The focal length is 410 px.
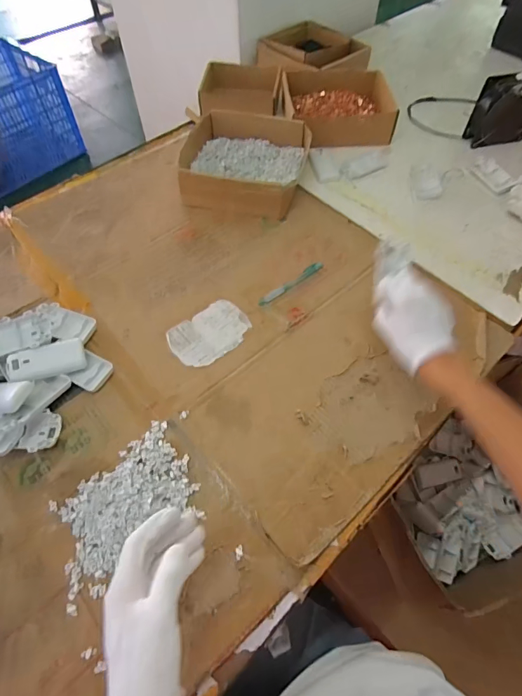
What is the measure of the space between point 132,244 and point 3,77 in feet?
5.490

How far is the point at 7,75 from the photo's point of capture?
172.7 cm

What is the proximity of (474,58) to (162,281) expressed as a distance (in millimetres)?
969

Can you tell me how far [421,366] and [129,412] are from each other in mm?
367

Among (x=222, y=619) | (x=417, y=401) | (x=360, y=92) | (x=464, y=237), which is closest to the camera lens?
(x=222, y=619)

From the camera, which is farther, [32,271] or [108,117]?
[108,117]

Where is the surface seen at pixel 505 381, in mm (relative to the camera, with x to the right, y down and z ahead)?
(440, 61, 734)

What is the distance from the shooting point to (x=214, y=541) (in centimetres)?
44.5

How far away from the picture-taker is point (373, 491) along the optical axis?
1.566 feet

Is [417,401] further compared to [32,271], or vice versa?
[32,271]

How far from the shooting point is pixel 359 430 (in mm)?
515

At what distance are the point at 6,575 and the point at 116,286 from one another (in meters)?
0.396

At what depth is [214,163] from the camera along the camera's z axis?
2.523 ft

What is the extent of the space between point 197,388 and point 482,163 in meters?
0.679

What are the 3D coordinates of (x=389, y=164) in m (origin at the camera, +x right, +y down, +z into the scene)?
(0.244, -0.347, 0.770)

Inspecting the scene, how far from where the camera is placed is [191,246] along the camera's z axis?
0.682 m

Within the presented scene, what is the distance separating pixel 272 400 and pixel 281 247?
0.269 meters

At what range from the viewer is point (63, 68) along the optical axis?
213.5cm

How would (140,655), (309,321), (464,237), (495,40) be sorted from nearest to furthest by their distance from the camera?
(140,655), (309,321), (464,237), (495,40)

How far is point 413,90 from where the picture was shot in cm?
88.7

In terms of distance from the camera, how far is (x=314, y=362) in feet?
1.828

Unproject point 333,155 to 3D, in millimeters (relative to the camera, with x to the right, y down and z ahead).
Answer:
(138, -369, 778)

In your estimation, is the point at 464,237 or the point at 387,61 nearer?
the point at 464,237
